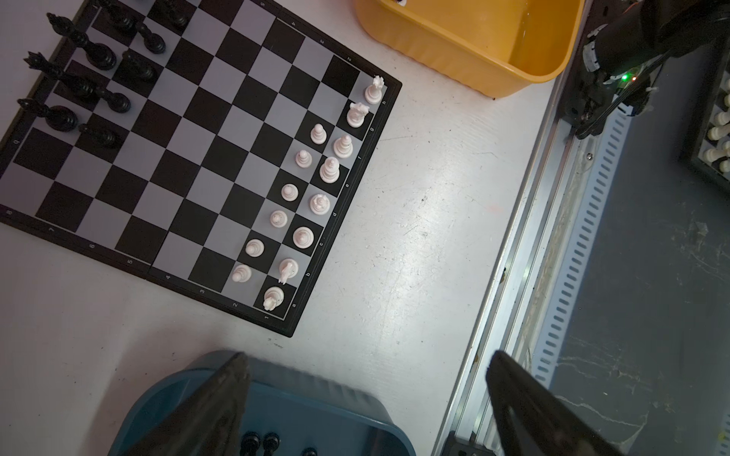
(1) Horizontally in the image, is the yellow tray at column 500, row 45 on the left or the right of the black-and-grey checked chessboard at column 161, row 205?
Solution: Right.
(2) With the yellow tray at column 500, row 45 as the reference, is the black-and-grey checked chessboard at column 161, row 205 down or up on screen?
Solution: Down.
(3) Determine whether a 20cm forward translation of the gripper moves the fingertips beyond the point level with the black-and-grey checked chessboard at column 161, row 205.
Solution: Yep.
